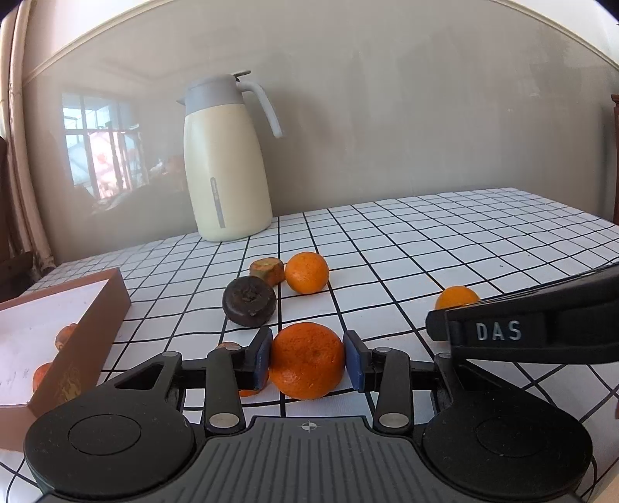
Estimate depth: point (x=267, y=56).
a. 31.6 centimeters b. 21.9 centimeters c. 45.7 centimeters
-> c
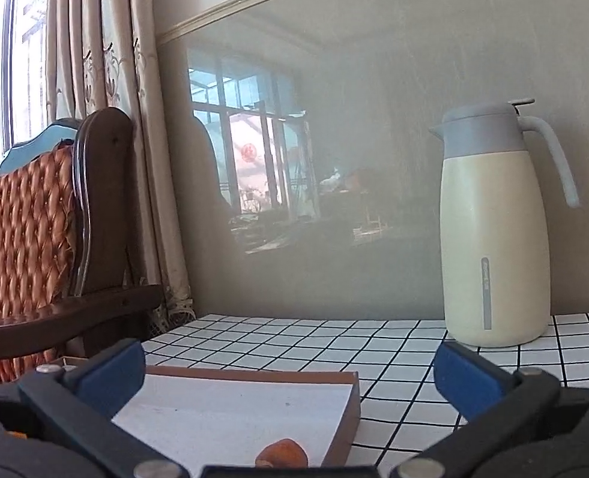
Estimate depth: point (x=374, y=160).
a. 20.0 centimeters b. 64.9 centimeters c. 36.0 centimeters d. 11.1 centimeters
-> b
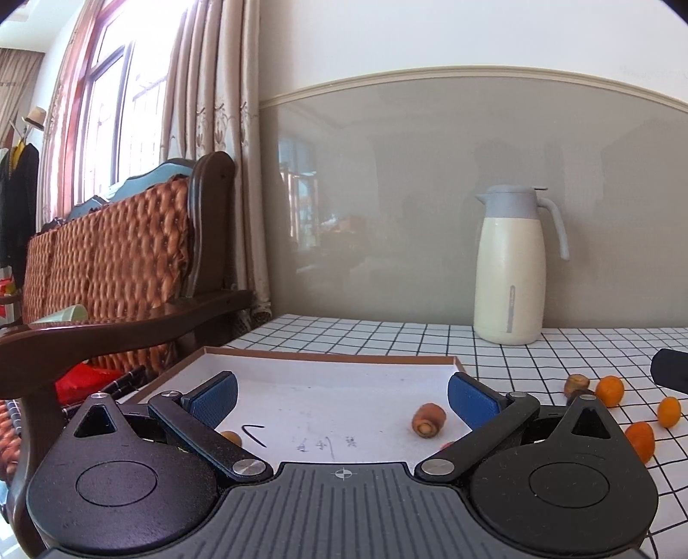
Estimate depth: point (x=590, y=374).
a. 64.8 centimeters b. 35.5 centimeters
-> b
